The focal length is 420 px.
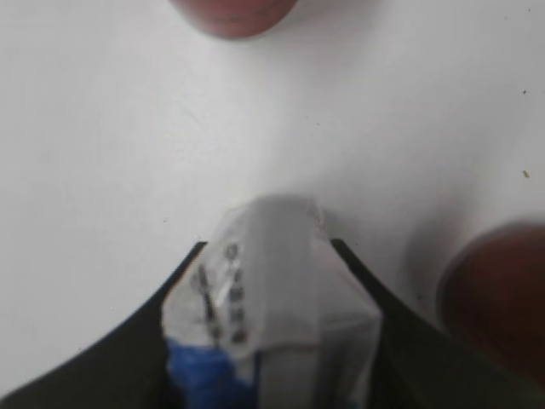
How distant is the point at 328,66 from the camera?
0.535ft

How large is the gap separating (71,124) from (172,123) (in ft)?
0.14

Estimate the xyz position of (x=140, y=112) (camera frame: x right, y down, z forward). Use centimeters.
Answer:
(-5.4, -3.1, 16.8)

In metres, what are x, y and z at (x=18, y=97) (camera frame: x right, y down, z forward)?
(-0.104, -0.037, 0.171)

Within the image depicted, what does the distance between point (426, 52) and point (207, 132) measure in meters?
0.09

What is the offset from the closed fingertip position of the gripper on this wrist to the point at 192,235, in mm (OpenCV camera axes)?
(-32, -6, 49)

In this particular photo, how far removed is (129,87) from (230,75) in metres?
0.04

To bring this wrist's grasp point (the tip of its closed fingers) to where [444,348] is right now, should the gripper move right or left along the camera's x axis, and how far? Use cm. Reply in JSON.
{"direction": "right", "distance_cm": 3.0}

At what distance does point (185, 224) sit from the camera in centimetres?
17.0

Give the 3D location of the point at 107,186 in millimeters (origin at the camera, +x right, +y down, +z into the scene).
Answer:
(-68, -1, 171)

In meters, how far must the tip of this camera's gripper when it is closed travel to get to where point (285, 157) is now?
0.06

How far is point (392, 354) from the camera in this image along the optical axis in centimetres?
6.8

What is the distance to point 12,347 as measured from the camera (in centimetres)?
17.9

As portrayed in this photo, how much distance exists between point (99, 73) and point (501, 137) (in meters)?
0.16

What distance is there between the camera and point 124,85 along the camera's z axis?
0.17 m

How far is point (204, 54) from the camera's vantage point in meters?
0.17

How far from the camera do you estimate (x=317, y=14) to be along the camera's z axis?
164 millimetres

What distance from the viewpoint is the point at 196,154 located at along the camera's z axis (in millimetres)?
168

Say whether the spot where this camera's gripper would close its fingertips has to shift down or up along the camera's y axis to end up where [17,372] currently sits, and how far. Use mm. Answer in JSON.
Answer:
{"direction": "down", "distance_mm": 53}

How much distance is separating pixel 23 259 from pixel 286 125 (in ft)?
0.41

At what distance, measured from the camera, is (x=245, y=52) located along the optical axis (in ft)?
0.54

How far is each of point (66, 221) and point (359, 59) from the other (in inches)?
5.33
